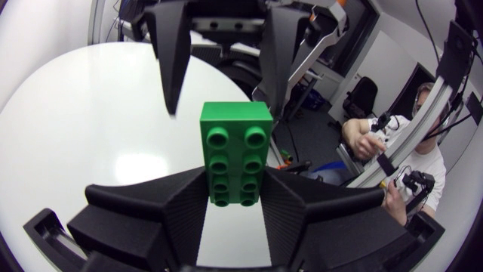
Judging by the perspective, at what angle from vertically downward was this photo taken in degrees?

51 deg.

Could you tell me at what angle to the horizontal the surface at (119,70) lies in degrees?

0 deg.

